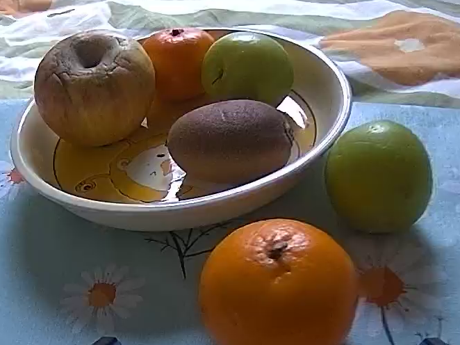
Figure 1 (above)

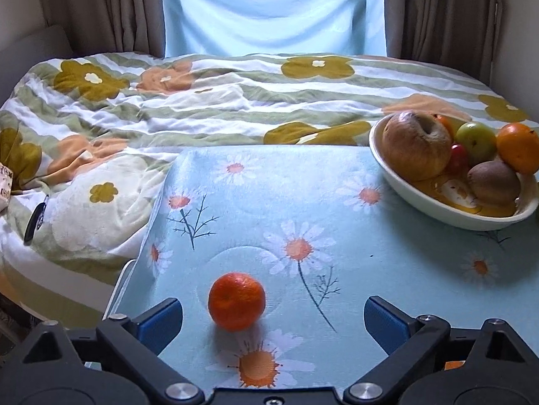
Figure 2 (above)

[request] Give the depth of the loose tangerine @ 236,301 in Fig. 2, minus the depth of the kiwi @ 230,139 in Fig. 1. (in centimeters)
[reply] -6.4
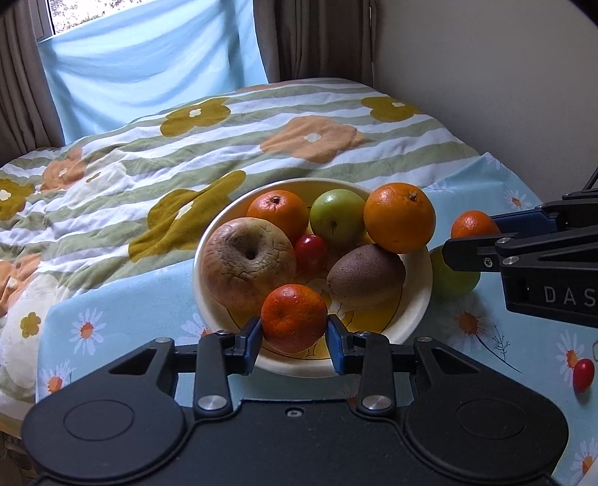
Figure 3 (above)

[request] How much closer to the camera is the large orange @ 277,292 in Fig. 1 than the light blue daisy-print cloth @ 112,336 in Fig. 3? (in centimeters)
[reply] 4.4
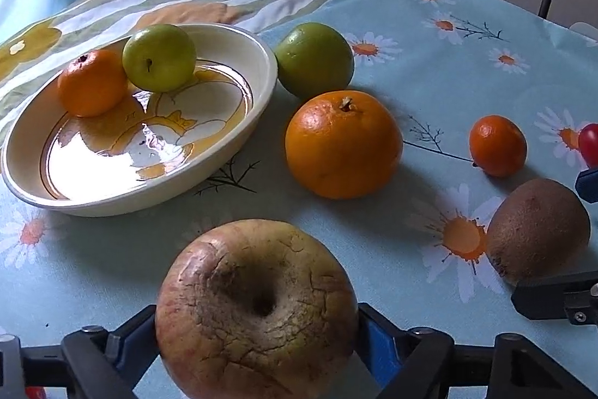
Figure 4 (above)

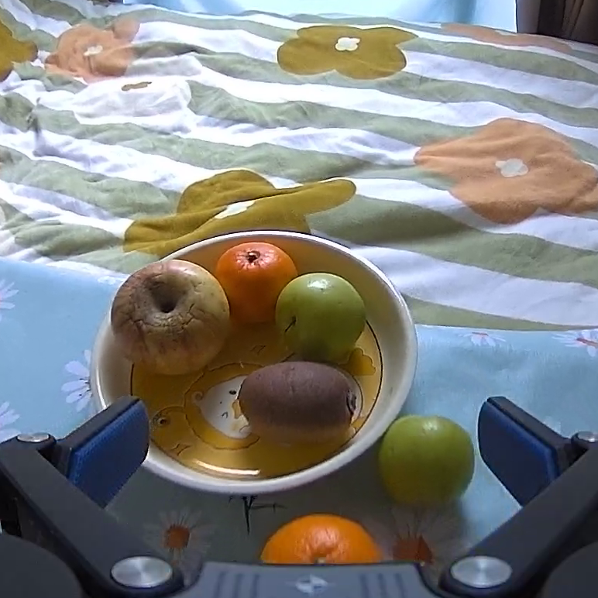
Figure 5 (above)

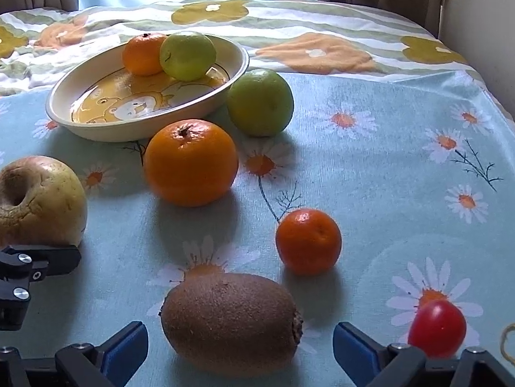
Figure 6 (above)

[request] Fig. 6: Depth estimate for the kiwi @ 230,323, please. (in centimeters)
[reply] 12.9
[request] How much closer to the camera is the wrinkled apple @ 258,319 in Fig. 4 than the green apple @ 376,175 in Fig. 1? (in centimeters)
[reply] 11.1
